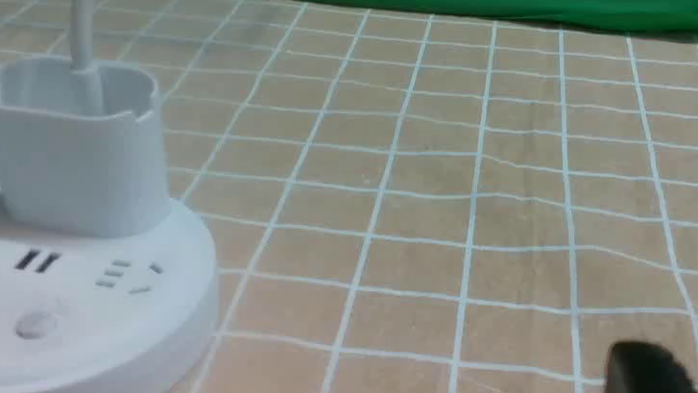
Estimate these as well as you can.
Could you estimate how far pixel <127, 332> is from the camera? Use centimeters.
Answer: 31.9 centimeters
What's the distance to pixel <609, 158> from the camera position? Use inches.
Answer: 17.9 inches
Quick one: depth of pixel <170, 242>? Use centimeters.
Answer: 36.0 centimeters
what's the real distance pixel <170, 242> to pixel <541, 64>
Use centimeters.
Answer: 28.9 centimeters
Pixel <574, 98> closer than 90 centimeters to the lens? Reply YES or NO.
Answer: YES
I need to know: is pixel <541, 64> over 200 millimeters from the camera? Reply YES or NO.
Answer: YES
